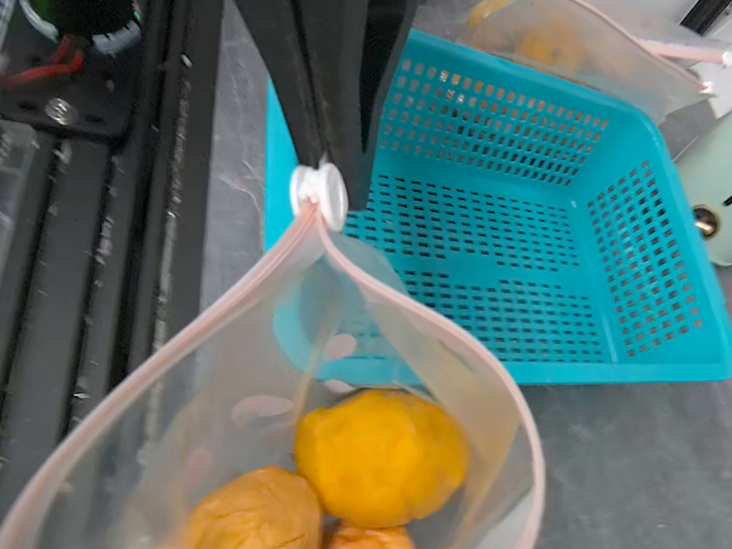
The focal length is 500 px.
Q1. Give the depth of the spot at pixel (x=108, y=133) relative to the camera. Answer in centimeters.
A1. 40.2 centimeters.

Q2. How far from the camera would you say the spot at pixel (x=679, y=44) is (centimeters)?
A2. Looks like 43.2 centimeters.

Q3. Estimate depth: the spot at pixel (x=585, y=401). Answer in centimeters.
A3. 40.5 centimeters.

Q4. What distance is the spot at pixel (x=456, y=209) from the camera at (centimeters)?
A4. The camera is 46.5 centimeters from the spot at pixel (x=456, y=209).

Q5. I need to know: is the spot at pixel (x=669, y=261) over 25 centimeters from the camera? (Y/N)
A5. Y

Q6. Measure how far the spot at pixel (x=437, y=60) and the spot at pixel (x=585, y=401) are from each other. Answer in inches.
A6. Around 11.6 inches.

